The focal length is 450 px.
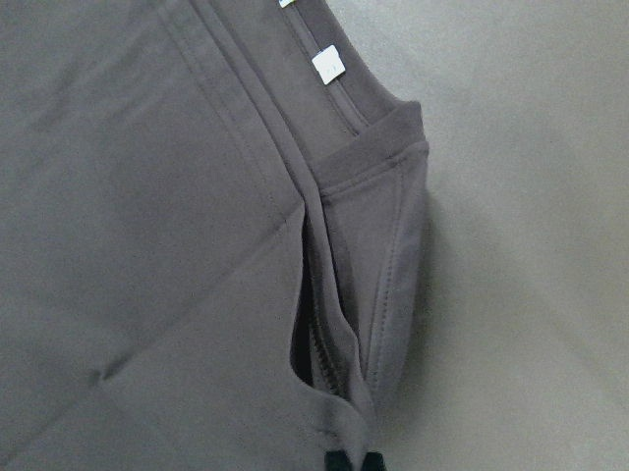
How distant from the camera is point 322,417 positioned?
18.6 centimetres

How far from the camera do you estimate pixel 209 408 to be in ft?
0.735

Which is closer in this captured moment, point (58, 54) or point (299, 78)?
point (299, 78)

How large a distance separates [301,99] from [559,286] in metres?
0.155

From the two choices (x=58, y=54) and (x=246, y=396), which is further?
(x=58, y=54)

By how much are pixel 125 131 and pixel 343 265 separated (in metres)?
0.149

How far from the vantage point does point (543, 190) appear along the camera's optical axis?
0.704ft

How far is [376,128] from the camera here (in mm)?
219

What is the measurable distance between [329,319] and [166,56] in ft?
0.579

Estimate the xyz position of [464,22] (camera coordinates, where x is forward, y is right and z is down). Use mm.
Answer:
(229, 75, -107)

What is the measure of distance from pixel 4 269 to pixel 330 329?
20.1cm

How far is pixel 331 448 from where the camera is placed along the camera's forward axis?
176mm

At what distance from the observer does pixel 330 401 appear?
7.12 inches

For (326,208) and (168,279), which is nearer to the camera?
(326,208)

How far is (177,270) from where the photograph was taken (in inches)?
9.63

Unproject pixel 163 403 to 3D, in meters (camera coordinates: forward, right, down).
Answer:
(0.231, -0.077, 0.087)

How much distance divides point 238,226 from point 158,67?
0.350 feet

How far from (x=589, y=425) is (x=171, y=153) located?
0.246 meters

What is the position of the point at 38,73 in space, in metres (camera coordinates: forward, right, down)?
(0.279, -0.170, -0.099)

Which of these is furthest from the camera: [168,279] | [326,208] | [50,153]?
[50,153]

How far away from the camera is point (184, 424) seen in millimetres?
227

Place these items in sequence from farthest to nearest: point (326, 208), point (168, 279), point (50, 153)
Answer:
point (50, 153)
point (168, 279)
point (326, 208)

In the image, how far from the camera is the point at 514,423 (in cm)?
20.9
